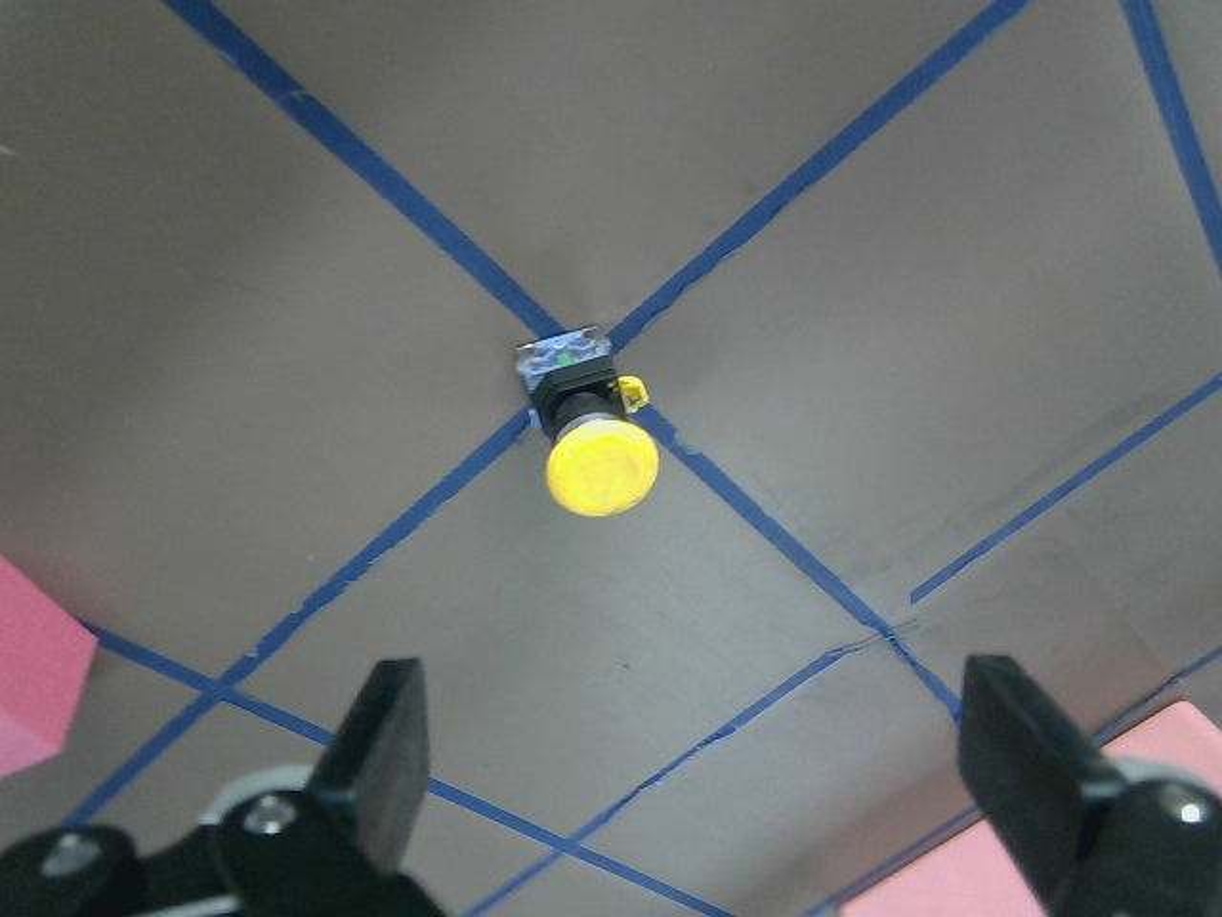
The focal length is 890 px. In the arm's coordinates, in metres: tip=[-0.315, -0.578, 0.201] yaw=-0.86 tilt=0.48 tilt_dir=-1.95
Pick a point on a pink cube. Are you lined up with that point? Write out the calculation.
Pink cube: pixel (44, 644)
Where the gripper would land: (534, 240)
Error right in the image ≈ -0.210 m
Error up in the image ≈ -0.137 m
Image right, in the arm's axes = (cos(yaw), sin(yaw)) = (cos(-0.86), sin(-0.86)) = (0.652, -0.758)
Image up, in the arm's axes = (-sin(yaw), cos(yaw)) = (0.758, 0.652)
Move = error right * image right + error up * image up = -0.210 * (0.652, -0.758) + (-0.137) * (0.758, 0.652) = (-0.241, 0.070) m
New position = tip + move = (-0.315, -0.578) + (-0.241, 0.070) = (-0.556, -0.508) m
Length of the move = sqrt((-0.241)^2 + 0.070^2) = 0.251 m
Lined up (within 0.02 m)? 0.251 >= 0.02, so no
